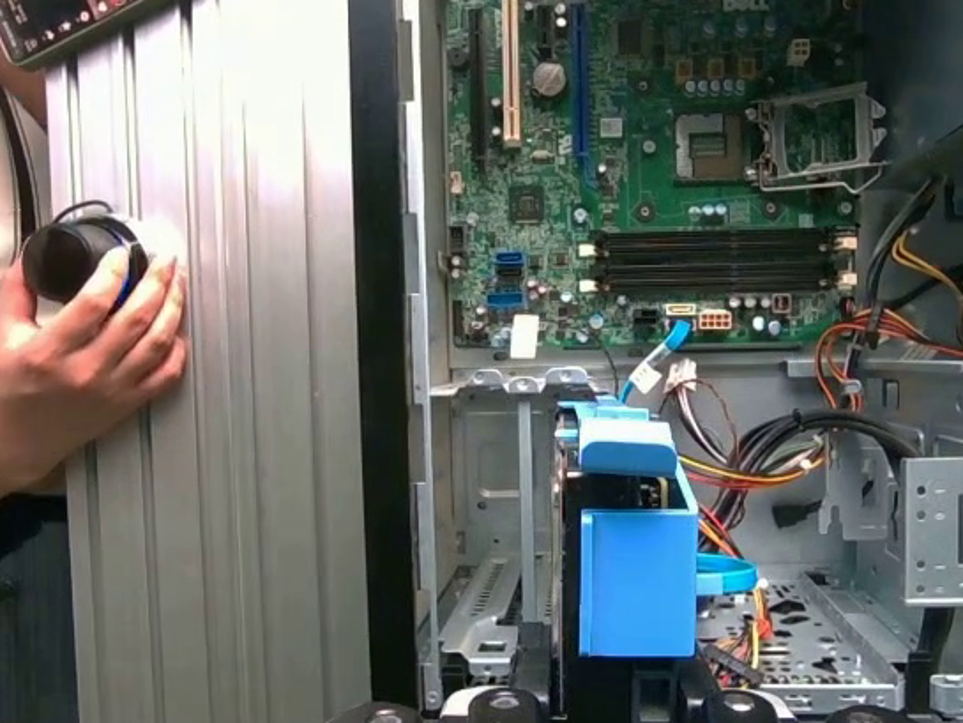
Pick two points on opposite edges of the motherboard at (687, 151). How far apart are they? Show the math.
Physical size: about 24.5 cm
Endpoints: (449, 151), (875, 151)
Apparent size = 875 - 449 = 426 px
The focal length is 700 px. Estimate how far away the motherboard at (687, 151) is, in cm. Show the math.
Depth = focal length * physical size / apparent size = 700 * 24.5 / 426 = 40.3 cm
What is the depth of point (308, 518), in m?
0.459
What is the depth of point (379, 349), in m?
0.273
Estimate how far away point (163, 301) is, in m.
0.436
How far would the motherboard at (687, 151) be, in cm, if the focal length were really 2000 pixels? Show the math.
Depth = focal length * physical size / apparent size = 2000 * 24.5 / 426 = 115.0 cm
